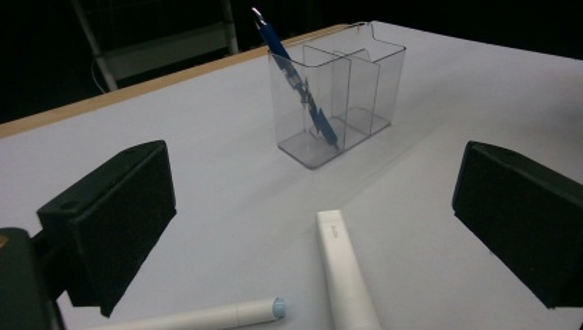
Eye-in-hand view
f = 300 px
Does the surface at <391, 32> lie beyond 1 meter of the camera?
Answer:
no
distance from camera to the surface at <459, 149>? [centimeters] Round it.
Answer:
approximately 31 centimeters
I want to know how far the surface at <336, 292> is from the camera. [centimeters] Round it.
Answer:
approximately 17 centimeters
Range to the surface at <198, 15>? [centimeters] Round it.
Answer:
approximately 189 centimeters
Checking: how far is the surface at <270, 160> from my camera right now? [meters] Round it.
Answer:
approximately 0.31 meters
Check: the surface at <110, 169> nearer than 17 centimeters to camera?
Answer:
yes
